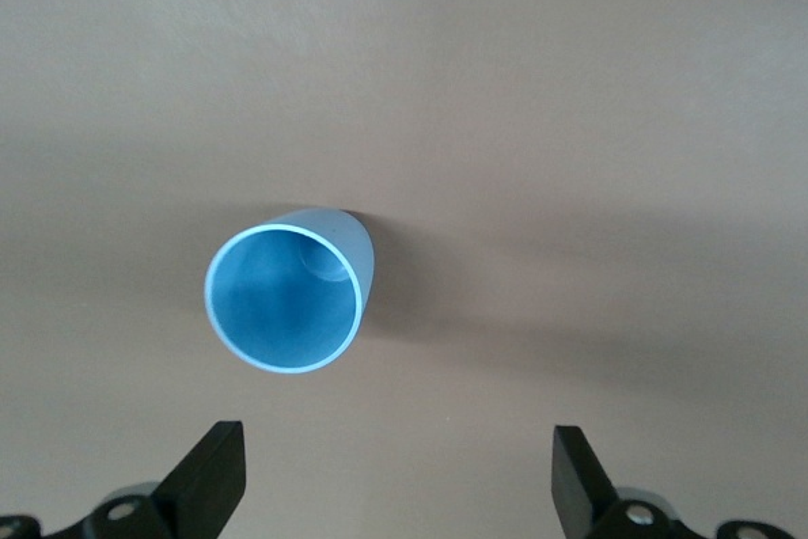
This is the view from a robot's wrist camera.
Prompt: Which ways, and how much each, should the gripper shift so its fingertips land on the cup?
Response: left 8.5 centimeters, then up 1.4 centimeters, then forward 18.3 centimeters

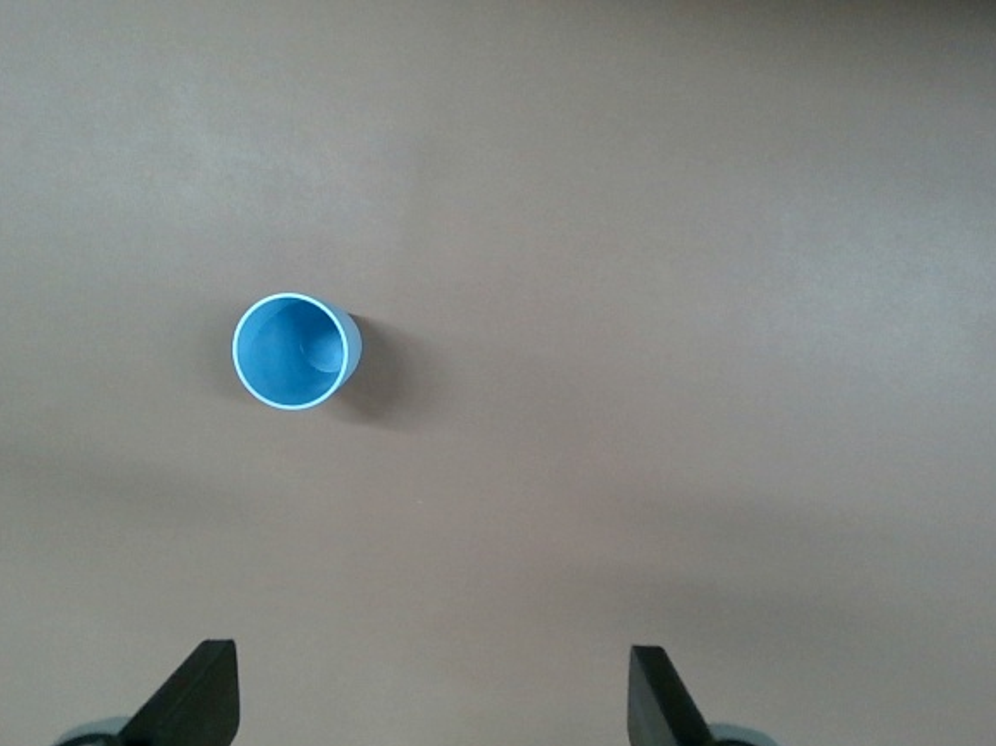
Prompt: Which ways, and how much each, should the gripper shift so its fingertips land on the cup?
Response: left 13.8 centimeters, then up 7.4 centimeters, then forward 39.5 centimeters

